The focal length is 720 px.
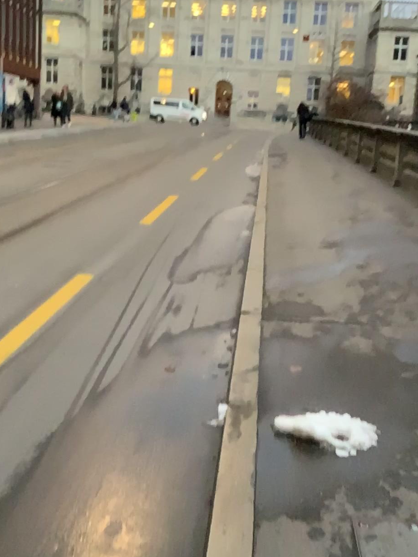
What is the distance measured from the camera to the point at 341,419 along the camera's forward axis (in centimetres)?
346

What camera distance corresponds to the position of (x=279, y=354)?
438 centimetres

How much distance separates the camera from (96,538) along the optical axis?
2.59m

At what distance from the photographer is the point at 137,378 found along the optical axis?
4.13 metres

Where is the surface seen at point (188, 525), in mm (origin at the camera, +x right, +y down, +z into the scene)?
(-77, 911, 2705)

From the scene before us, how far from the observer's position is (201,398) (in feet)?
12.7

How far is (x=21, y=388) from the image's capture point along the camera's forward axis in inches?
153

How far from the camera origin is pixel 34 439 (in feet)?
10.8

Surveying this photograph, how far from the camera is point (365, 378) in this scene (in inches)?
157

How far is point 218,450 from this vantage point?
3233 mm

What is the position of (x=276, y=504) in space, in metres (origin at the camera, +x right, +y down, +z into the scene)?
(0.25, 0.84, 2.73)
